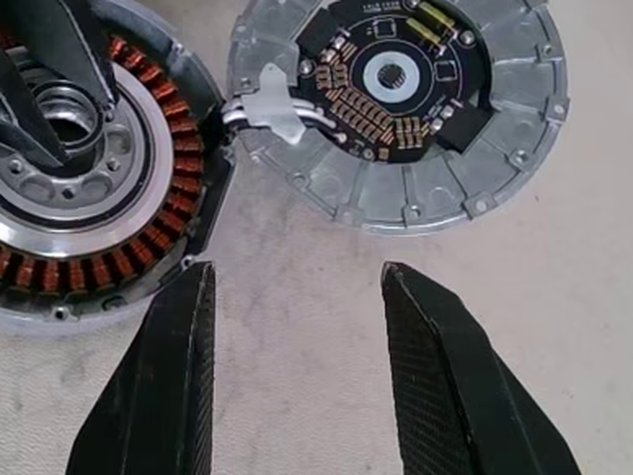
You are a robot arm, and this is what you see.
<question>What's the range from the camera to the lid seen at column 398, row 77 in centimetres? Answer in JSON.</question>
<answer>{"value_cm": 18.0}</answer>
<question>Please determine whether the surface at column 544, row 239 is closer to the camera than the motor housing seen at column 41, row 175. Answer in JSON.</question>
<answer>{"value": false}</answer>
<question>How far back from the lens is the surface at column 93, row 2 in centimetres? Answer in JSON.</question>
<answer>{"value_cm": 16.8}</answer>
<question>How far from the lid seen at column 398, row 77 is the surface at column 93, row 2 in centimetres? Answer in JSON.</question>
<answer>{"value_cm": 8.8}</answer>
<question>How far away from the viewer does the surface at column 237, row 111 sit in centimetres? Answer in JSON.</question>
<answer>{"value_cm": 17.2}</answer>
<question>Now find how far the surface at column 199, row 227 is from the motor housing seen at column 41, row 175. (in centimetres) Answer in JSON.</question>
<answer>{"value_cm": 4.2}</answer>
